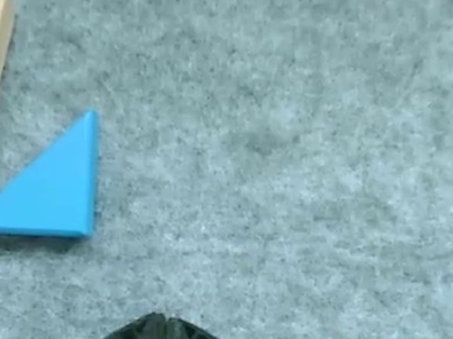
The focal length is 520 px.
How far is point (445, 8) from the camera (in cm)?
15.1
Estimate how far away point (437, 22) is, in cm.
15.0
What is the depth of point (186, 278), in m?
0.144
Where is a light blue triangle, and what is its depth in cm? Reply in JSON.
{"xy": [44, 191], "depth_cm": 13.8}
